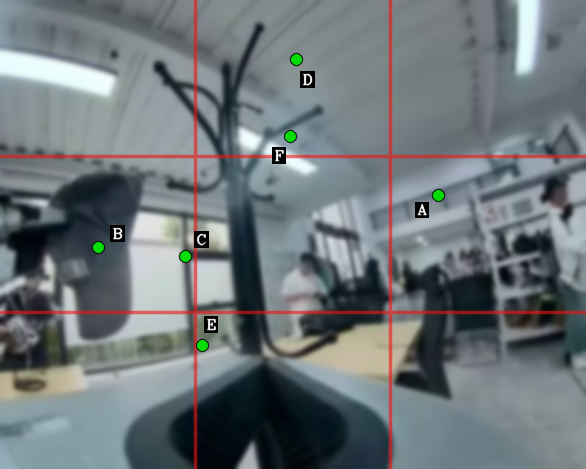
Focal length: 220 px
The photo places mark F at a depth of 7.9 ft.
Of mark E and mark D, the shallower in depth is mark D.
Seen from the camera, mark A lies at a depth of 14.8 ft.
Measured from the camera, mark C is 10.0 ft away.
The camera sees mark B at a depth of 0.8 ft.
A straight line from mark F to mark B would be 8.0 ft long.
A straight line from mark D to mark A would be 14.5 ft long.
